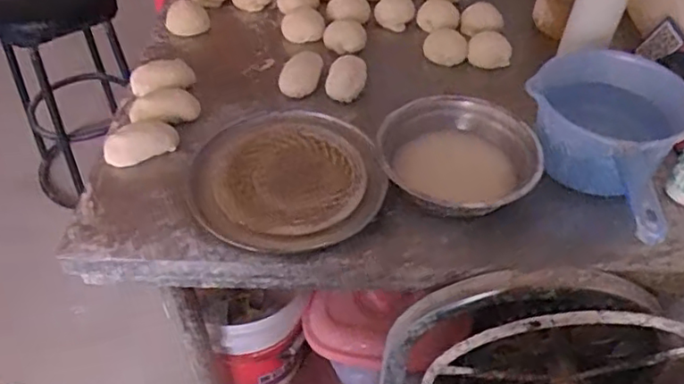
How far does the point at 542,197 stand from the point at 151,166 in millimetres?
485

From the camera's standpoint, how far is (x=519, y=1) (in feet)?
3.50

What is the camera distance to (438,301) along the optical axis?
2.281 ft

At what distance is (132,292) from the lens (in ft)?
7.99

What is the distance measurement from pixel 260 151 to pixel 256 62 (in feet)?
0.68

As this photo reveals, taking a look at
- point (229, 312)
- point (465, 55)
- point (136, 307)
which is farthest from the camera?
point (136, 307)

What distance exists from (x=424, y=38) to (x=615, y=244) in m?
0.44

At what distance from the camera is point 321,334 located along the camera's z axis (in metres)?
1.06

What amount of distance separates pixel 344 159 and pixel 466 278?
0.21 meters

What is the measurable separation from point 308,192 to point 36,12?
3.950 ft

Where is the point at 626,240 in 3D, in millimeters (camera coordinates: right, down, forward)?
(332, 57, 719)

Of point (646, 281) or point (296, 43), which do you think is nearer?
point (646, 281)

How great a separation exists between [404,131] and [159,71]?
35.2cm

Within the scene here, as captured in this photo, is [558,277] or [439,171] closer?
[558,277]

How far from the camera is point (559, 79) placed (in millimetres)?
793

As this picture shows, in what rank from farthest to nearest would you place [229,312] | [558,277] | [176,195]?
[229,312]
[176,195]
[558,277]

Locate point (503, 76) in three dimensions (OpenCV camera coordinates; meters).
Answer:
(0.251, -0.180, 0.958)

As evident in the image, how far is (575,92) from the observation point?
2.644 feet

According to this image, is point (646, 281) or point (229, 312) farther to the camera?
point (229, 312)

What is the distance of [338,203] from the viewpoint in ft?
2.36

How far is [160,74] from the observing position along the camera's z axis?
0.85 metres

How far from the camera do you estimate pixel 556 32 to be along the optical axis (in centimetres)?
95.8

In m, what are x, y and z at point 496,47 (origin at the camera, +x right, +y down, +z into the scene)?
(0.233, -0.219, 0.933)
